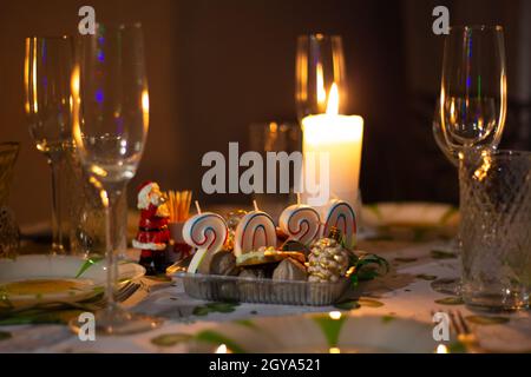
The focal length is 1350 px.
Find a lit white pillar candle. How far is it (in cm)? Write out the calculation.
Position in the image: (336, 149)
Edges: (332, 85), (351, 205)
Apparent size = √((351 - 332)² + (205 - 85)²) = 121 px
True size ≈ 11.0 cm
Depth = focal length × true size / apparent size = 1350 × 11.0 / 121 = 122.7 cm
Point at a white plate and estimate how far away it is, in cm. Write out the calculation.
Position in the image: (319, 335)
Edges: (194, 337), (451, 339)
Apparent size = √((451 - 194)² + (339 - 337)²) = 257 px
True size ≈ 18.6 cm
Depth = focal length × true size / apparent size = 1350 × 18.6 / 257 = 97.7 cm
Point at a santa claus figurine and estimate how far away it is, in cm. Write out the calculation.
Position in the image: (152, 227)
Edges: (151, 182), (153, 273)
Apparent size = √((153 - 151)² + (273 - 182)²) = 91 px
True size ≈ 7.9 cm
Depth = focal length × true size / apparent size = 1350 × 7.9 / 91 = 117.2 cm
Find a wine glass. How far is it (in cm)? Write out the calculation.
Position in the image: (111, 139)
Edges: (109, 26), (118, 332)
Apparent size = √((118 - 109)² + (332 - 26)²) = 306 px
True size ≈ 22.1 cm
Depth = focal length × true size / apparent size = 1350 × 22.1 / 306 = 97.5 cm
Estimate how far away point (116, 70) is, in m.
0.966
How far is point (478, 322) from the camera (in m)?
0.998
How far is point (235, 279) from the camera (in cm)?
104.3
